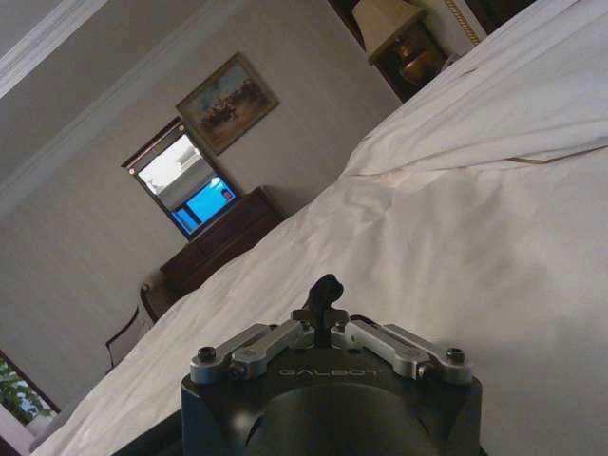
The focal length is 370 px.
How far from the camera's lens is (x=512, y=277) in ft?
0.869

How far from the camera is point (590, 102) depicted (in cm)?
27.7

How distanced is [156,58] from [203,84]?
490 mm

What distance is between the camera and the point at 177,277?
3.262 meters

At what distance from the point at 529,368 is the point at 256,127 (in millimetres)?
3568

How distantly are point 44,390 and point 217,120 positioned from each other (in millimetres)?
3293

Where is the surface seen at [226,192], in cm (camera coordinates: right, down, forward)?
(-71.6, -37.2, 361.8)

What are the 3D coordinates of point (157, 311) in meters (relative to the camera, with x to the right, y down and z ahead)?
(-1.195, 0.673, 3.092)

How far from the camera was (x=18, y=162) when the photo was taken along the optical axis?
3.322 metres

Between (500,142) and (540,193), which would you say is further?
(500,142)

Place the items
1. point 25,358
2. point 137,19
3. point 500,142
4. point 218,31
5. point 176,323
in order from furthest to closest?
1. point 25,358
2. point 218,31
3. point 137,19
4. point 176,323
5. point 500,142

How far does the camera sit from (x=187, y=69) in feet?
11.391

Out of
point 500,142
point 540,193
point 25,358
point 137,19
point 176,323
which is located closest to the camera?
point 540,193

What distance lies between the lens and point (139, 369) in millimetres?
959

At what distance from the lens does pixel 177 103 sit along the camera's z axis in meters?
3.507

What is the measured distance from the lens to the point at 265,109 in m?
3.541

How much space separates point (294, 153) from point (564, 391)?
11.573 feet

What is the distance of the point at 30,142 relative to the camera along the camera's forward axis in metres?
3.206

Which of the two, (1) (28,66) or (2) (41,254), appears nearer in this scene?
(1) (28,66)

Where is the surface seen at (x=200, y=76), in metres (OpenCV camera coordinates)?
(-0.936, -1.454, 3.484)

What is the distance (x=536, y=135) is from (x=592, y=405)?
24.8 cm

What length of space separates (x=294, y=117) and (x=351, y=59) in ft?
2.500
